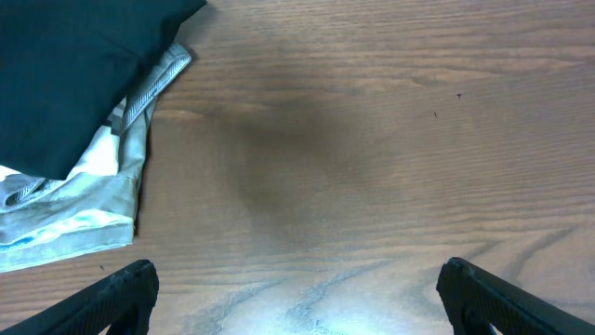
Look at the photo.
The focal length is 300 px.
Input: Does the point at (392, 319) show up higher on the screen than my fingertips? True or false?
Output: False
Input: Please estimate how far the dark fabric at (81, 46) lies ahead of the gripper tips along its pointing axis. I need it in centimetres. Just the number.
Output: 19.0
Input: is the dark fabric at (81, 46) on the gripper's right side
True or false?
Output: False
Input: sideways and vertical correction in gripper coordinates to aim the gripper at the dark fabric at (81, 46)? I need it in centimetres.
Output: left 17.7, then up 5.4
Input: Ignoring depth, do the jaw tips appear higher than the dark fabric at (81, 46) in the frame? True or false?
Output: False
